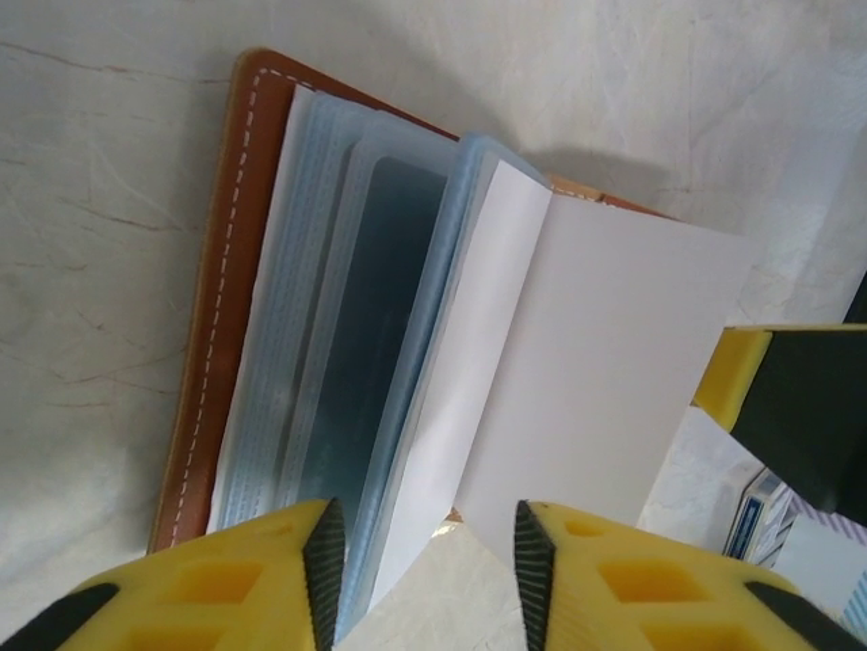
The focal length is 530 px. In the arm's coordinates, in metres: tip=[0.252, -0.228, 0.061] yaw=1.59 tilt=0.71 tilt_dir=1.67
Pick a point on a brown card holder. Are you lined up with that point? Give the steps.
Brown card holder: at (266, 77)
Going straight down, the gripper lands at: (395, 499)
Gap right in the image ~ -0.005 m
Gap up in the image ~ 0.073 m
Image right, in the arm's axes = (cos(yaw), sin(yaw)) = (cos(1.59), sin(1.59)) = (-0.019, 1.000)
Image up, in the arm's axes = (-sin(yaw), cos(yaw)) = (-1.000, -0.019)
Move = gap right * image right + gap up * image up = -0.005 * (-0.019, 1.000) + 0.073 * (-1.000, -0.019) = (-0.073, -0.006) m
New position = tip + move = (0.252, -0.228) + (-0.073, -0.006) = (0.179, -0.234) m
Length of the move = sqrt((-0.073)**2 + (-0.006)**2) = 0.073 m
Lined up (within 0.02 m)? 0.073 >= 0.02, so no
